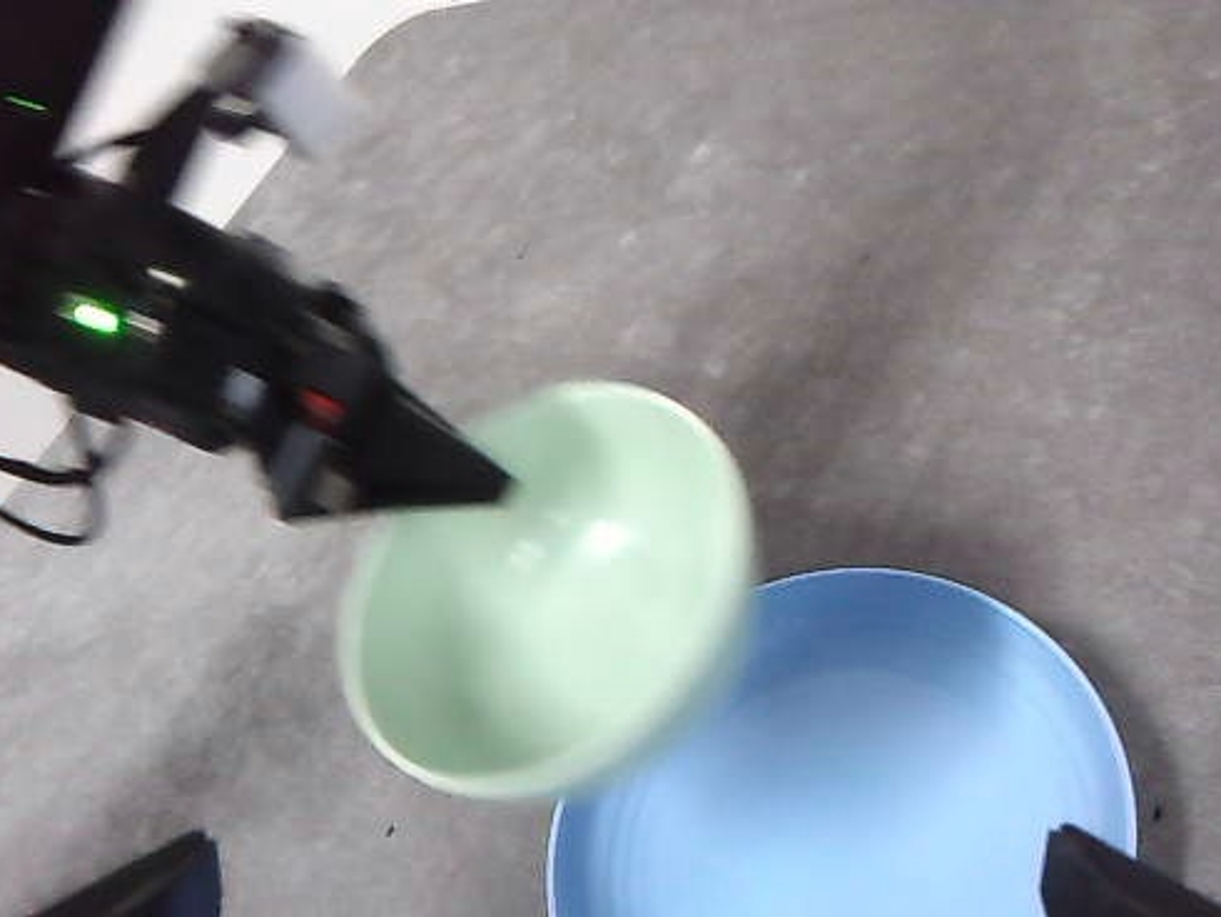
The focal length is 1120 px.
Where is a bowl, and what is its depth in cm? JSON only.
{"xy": [549, 586], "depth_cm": 40.6}
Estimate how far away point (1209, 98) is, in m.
0.51
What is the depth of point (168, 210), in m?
0.31
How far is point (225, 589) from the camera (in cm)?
63.5
